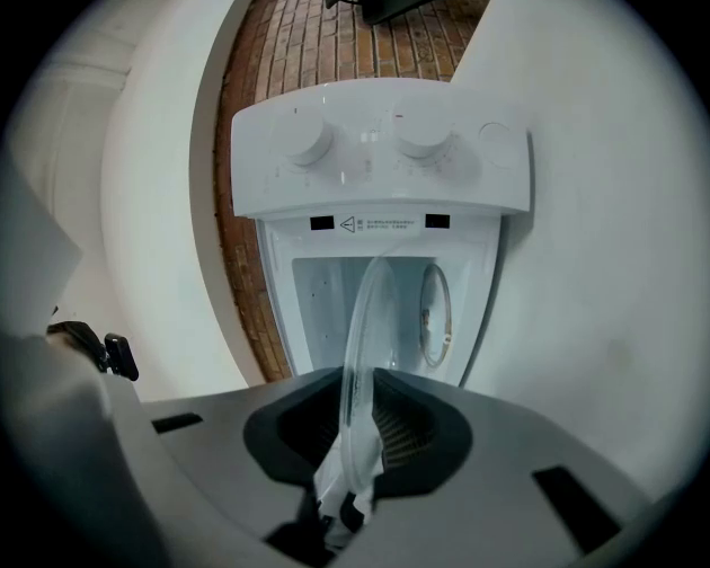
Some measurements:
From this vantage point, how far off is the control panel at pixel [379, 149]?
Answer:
9.9 centimetres
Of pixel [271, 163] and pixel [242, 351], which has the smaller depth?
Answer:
pixel [271, 163]
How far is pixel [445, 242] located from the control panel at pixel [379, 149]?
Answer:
10.1 centimetres
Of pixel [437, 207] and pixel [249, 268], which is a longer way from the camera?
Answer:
pixel [249, 268]
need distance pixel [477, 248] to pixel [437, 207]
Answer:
6.0 centimetres
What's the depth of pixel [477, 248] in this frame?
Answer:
14.7 centimetres
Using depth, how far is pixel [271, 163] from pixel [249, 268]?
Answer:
56.2 centimetres
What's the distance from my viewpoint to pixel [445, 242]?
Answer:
14.9 centimetres
